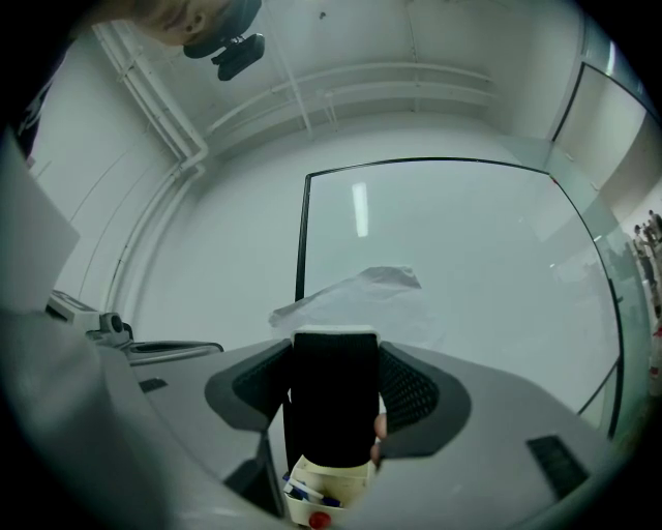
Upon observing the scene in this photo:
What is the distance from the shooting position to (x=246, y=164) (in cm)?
161.5

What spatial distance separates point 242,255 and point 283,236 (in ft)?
0.961

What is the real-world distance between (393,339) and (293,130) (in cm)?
260.4

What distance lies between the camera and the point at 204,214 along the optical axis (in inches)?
51.33

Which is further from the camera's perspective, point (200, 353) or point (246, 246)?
point (246, 246)

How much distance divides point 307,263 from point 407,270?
0.213m

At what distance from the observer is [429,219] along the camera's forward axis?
33.6 cm

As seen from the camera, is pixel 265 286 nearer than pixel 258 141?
Yes

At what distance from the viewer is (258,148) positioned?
180.3 cm

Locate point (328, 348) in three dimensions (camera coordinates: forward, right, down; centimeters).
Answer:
(8.7, -0.2, 4.9)

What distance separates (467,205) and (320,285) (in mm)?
442

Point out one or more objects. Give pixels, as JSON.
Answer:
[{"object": "eraser", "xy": [331, 409]}]

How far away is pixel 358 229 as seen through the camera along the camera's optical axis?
367 mm

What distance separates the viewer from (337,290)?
0.299 metres

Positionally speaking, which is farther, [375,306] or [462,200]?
[462,200]

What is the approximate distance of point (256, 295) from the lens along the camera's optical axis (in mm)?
739

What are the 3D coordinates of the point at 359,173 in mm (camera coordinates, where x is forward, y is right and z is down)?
(461, 89, -301)

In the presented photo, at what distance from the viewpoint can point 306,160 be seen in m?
1.244
